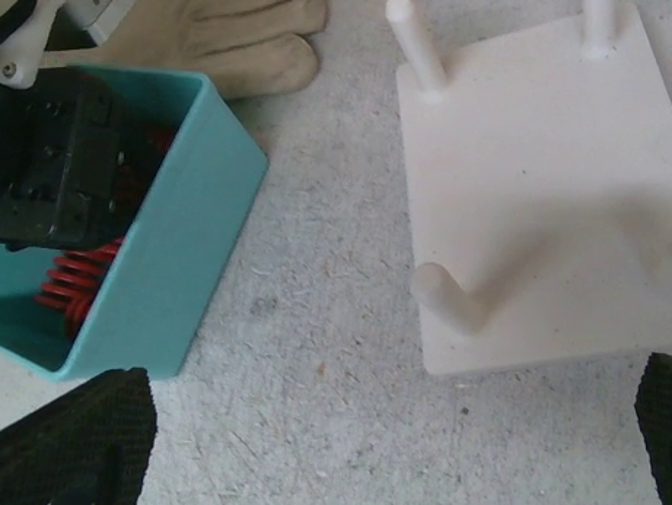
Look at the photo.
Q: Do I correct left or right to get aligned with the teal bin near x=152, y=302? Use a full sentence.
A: To line up with the teal bin, the gripper must shift left.
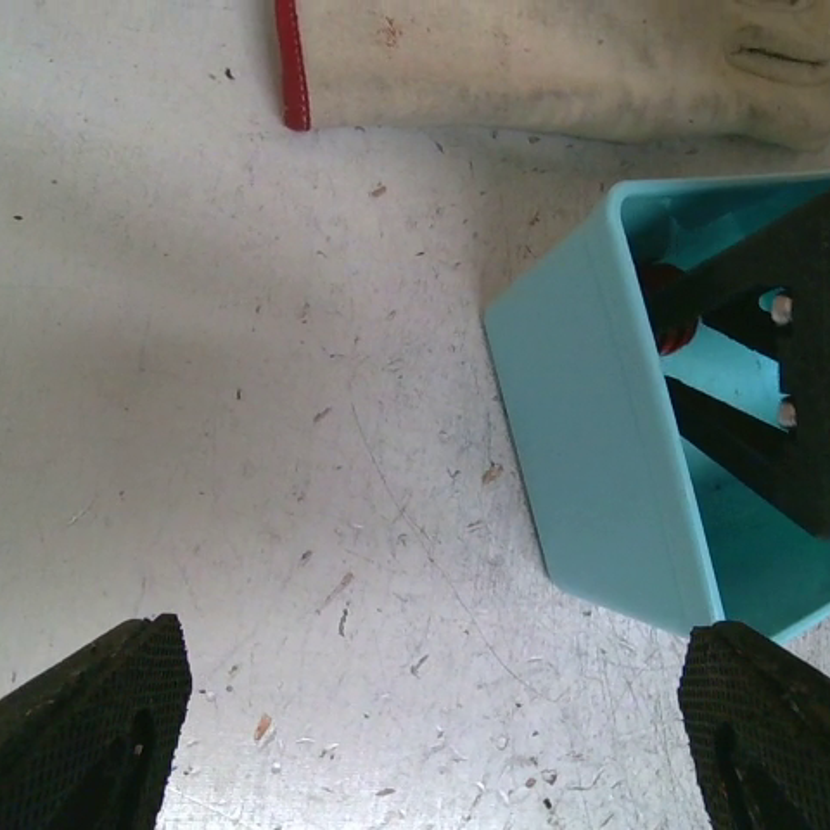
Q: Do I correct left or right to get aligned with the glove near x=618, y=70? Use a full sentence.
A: To line up with the glove, the gripper must shift right.
